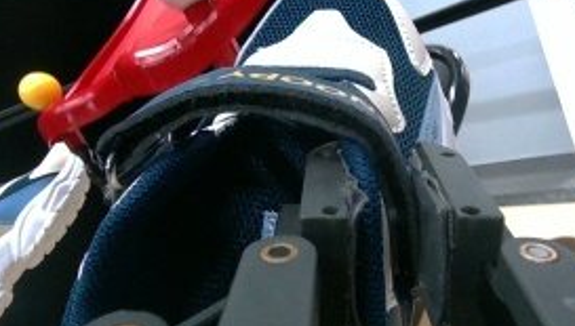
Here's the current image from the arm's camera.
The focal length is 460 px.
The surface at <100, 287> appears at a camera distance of 10.1 cm.
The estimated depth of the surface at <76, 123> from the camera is 35.7 cm.
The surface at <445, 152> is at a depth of 9.8 cm.
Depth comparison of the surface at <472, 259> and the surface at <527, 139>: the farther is the surface at <527, 139>.
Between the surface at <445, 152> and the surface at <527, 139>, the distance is 181.9 cm.
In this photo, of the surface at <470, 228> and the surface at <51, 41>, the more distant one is the surface at <51, 41>.
